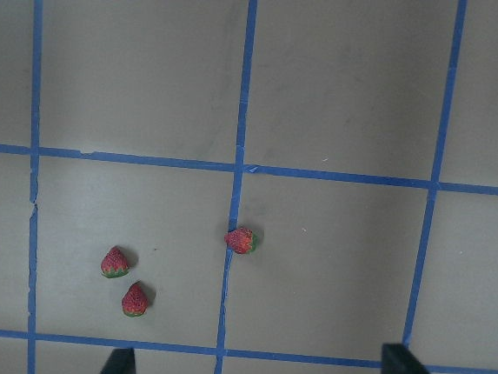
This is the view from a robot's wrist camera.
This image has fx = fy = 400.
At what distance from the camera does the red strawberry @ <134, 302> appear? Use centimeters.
48.7 centimeters.

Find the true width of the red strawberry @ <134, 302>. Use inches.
1.3 inches.

